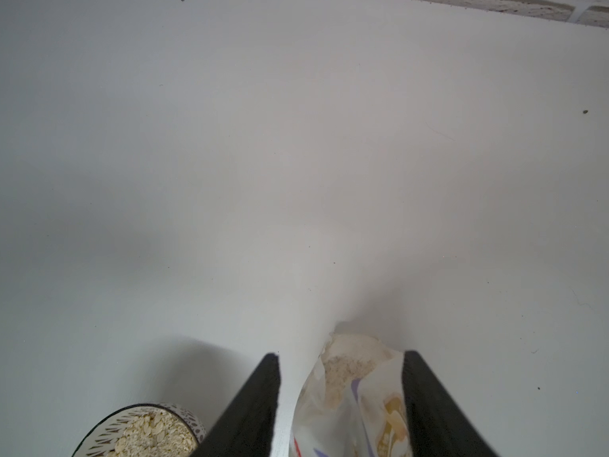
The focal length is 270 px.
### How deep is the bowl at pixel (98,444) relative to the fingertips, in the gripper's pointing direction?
2.1 inches or so.

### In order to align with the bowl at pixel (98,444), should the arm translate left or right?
I'd say left.

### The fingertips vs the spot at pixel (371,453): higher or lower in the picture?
The fingertips are higher in the picture.

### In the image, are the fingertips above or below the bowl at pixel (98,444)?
The fingertips appear above the bowl at pixel (98,444) in the image.

